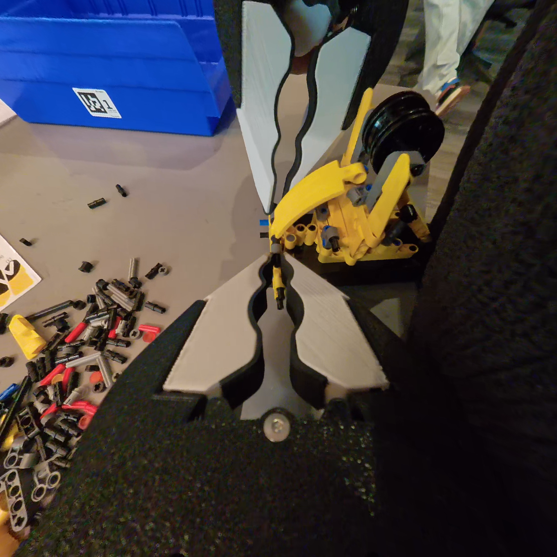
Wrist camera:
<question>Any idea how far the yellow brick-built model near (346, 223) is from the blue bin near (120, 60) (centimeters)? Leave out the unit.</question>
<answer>27.3</answer>
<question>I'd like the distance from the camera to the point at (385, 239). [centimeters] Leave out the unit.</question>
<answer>15.0</answer>
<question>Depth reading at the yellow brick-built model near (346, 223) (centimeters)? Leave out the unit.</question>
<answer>14.4</answer>
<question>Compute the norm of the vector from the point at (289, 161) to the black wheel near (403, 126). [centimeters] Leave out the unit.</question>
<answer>18.2</answer>
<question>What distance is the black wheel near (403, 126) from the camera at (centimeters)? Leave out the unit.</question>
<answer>10.1</answer>
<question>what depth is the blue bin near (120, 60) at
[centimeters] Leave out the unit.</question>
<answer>22.4</answer>
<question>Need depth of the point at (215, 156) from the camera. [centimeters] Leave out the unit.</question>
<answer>27.3</answer>
